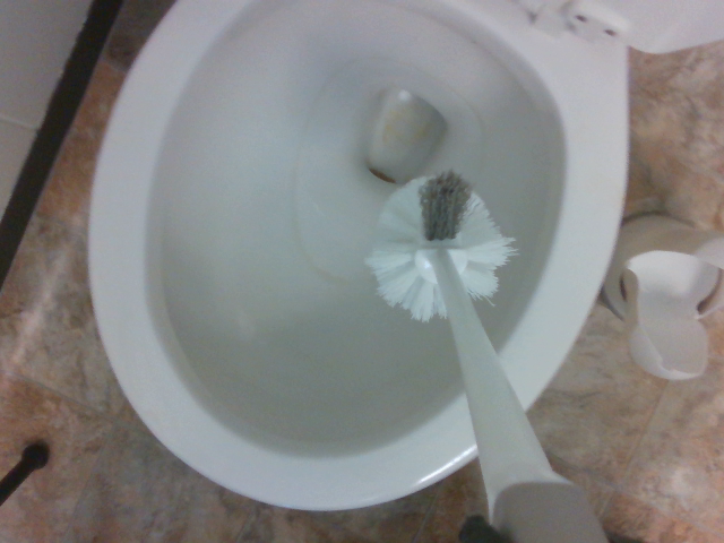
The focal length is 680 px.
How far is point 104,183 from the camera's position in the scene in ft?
1.529

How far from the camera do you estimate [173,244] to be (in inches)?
20.22

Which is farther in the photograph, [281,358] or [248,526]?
[248,526]

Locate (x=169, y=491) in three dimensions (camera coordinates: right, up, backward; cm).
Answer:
(-25.3, -29.6, -89.7)

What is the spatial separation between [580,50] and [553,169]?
0.086 metres

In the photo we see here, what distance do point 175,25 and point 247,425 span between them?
0.910 feet

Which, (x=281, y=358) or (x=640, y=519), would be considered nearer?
(x=281, y=358)

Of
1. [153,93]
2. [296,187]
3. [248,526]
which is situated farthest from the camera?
[248,526]

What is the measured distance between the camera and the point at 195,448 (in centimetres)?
47.8

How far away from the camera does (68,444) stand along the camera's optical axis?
2.935 ft

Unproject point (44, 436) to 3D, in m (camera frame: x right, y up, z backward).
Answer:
(-0.411, -0.223, -0.893)

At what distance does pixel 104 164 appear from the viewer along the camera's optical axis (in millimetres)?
464

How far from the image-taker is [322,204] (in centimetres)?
65.0

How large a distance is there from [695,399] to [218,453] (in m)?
0.628

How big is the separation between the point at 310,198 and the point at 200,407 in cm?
23.7

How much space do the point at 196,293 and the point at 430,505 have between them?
478 mm

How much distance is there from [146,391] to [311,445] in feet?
0.398

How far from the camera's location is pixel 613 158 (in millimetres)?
480

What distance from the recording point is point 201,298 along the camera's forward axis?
1.761 ft

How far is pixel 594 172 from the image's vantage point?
482 mm

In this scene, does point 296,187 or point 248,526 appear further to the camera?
point 248,526

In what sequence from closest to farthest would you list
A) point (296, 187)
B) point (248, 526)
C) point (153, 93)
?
point (153, 93) → point (296, 187) → point (248, 526)

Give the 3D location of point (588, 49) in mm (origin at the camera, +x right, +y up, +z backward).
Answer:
(152, 145, -468)
